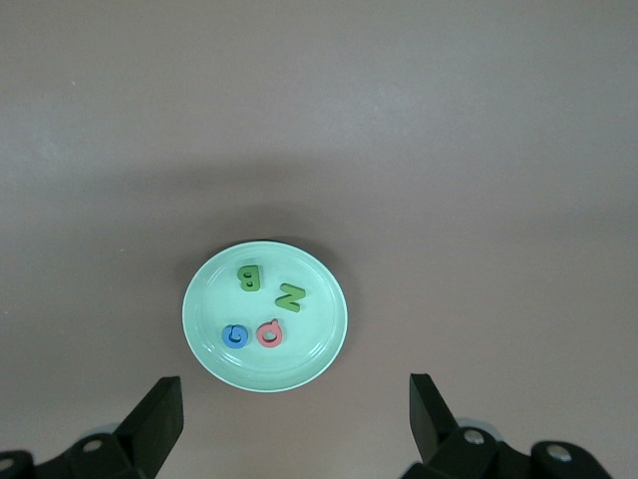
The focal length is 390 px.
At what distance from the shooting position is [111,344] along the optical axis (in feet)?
1.626

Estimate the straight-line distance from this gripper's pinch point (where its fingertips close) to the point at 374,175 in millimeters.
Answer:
324

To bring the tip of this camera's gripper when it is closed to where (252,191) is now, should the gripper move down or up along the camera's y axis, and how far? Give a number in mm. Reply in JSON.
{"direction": "up", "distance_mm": 118}

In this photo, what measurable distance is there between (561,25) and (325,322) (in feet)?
1.403

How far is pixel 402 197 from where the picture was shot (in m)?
0.456

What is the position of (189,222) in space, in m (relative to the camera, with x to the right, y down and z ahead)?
(-0.157, -0.023, 0.459)

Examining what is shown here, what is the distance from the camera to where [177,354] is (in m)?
0.501

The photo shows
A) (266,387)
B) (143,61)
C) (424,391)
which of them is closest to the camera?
(424,391)

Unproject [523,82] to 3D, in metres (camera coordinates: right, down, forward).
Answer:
(0.225, -0.177, 0.425)

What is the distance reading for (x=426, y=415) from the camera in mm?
122

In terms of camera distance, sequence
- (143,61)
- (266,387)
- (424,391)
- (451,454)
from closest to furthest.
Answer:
(451,454), (424,391), (143,61), (266,387)

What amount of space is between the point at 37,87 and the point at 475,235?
1.725 feet

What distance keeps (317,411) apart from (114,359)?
27.8 cm

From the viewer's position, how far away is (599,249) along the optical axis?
0.475m

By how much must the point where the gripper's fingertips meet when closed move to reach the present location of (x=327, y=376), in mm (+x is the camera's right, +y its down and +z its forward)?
(19, 121, 350)

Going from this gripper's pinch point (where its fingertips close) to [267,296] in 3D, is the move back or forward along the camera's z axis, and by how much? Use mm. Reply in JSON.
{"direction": "forward", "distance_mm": 316}

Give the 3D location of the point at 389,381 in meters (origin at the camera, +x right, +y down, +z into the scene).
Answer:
(0.091, 0.189, 0.517)

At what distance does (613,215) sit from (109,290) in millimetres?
627

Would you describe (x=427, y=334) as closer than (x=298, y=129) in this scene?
No

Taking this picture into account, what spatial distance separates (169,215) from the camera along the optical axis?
456 millimetres

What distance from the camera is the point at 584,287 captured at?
19.20 inches

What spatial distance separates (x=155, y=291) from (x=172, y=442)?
1.222 feet

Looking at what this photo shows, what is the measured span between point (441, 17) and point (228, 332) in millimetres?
436

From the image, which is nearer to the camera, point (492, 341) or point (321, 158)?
point (321, 158)

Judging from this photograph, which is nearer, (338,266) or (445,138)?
(445,138)

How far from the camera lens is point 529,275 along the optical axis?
48.3 centimetres

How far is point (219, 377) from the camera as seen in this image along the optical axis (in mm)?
481
